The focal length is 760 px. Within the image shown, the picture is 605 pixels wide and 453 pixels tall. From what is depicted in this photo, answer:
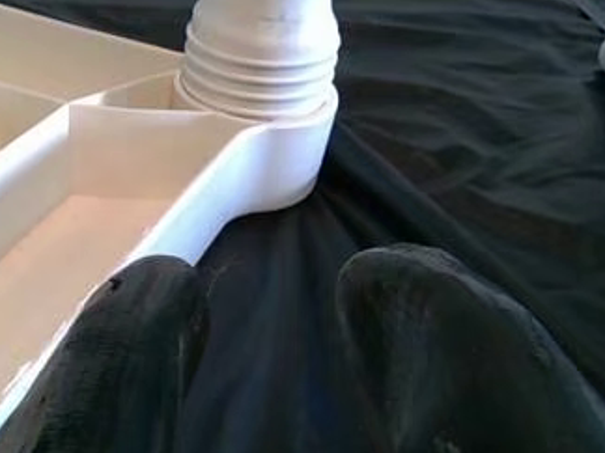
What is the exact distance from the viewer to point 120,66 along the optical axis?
248mm

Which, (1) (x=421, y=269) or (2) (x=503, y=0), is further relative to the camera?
(2) (x=503, y=0)

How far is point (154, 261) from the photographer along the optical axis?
3.65 inches

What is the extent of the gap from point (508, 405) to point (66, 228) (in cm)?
16.4

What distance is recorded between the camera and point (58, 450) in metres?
0.060

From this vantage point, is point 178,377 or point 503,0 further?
point 503,0

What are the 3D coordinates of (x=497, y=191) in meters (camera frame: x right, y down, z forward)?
(0.064, -0.012, 0.260)

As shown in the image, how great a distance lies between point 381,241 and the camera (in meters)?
0.224

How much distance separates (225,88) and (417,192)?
0.072 m

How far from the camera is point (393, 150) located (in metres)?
0.268

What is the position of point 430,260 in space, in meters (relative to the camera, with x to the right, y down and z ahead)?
(0.015, 0.004, 0.091)

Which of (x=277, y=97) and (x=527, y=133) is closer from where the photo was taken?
(x=277, y=97)

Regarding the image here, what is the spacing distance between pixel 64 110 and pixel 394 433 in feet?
0.537

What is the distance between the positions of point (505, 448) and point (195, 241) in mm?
143

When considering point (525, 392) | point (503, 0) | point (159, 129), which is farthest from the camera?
point (503, 0)

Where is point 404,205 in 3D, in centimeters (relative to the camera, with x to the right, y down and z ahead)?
(3.1, -0.6, 23.9)

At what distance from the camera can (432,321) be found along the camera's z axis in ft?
0.259

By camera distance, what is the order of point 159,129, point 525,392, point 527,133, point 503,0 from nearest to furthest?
point 525,392, point 159,129, point 527,133, point 503,0

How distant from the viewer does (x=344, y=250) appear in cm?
21.6

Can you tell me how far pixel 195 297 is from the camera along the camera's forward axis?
0.087 m

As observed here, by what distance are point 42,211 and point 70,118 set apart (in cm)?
3.2

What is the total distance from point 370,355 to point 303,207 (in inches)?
5.54

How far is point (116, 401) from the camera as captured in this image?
0.064 meters
